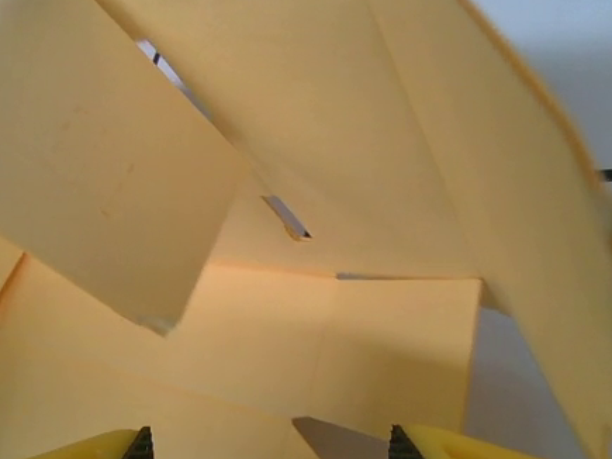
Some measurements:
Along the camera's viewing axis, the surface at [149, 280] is 9 centimetres out.
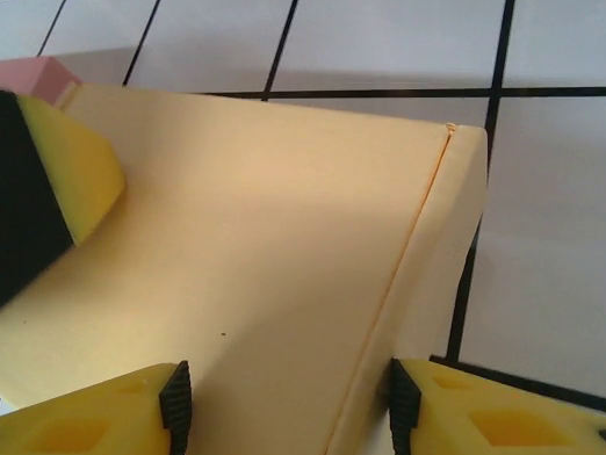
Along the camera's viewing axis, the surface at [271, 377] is 9 centimetres out.
